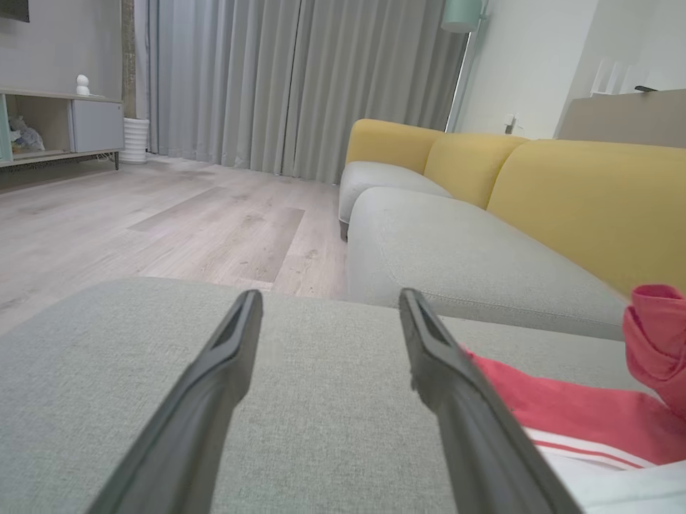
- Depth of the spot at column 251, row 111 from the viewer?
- About 11.3 ft.
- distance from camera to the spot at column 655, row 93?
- About 4.0 ft.
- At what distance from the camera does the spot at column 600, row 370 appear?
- About 1.2 ft.
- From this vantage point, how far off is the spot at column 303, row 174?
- About 12.0 ft.
